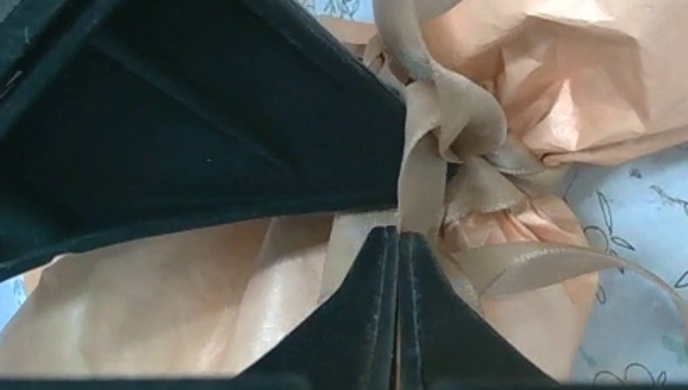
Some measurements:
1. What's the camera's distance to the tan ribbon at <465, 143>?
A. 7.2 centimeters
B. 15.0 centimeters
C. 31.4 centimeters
B.
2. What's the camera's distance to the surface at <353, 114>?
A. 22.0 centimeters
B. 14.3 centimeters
B.
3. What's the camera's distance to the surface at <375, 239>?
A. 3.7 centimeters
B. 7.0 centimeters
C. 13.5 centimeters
C.
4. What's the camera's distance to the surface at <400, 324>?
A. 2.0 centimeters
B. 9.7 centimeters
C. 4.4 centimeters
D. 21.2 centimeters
B.
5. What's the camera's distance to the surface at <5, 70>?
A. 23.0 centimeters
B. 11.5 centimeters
B.
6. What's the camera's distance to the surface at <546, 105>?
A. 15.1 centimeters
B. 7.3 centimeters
A.
